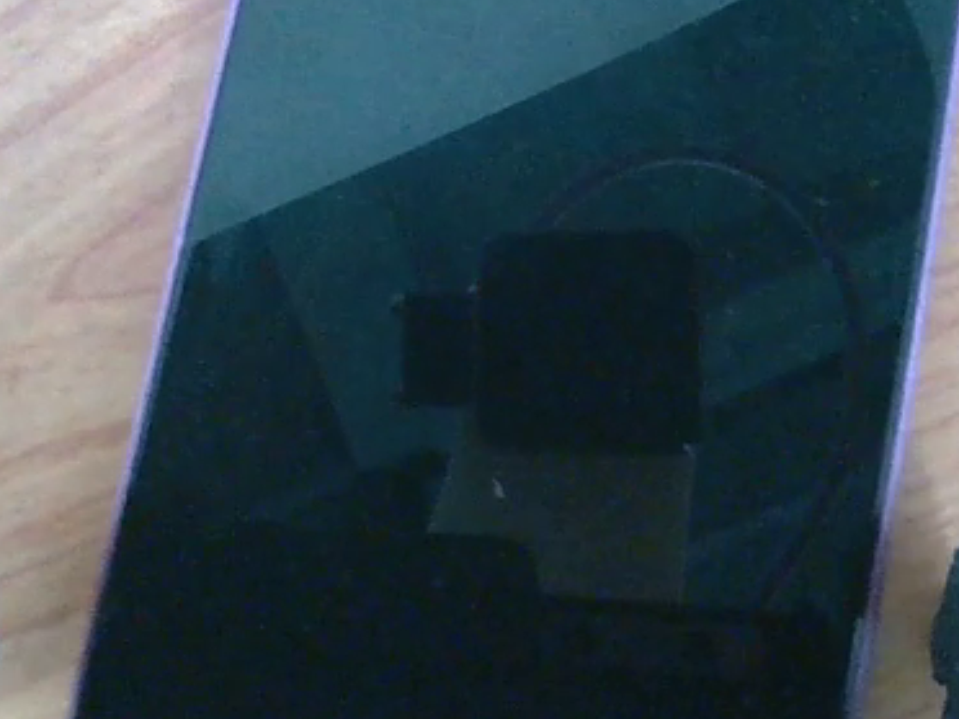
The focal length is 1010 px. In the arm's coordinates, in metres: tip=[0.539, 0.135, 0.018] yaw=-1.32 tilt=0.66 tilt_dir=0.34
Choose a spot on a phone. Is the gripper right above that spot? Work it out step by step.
Phone: at (511, 480)
Where the gripper would land: (465, 555)
Gap right in the picture ≈ 0.005 m
Gap up in the picture ≈ 0.006 m
Picture right, in the arm's axes = (cos(yaw), sin(yaw)) = (cos(-1.32), sin(-1.32)) = (0.248, -0.969)
Picture up, in the arm's axes = (-sin(yaw), cos(yaw)) = (0.969, 0.248)
Move = gap right × picture right + gap up × picture up = 0.005 × (0.248, -0.969) + 0.006 × (0.969, 0.248) = (0.007, -0.003) m
New position = tip + move = (0.539, 0.135) + (0.007, -0.003) = (0.546, 0.132) m
Length of the move = √(0.007² + (-0.003)²) = 0.008 m
Lined up (within 0.02 m)? 0.008 < 0.02, so yes
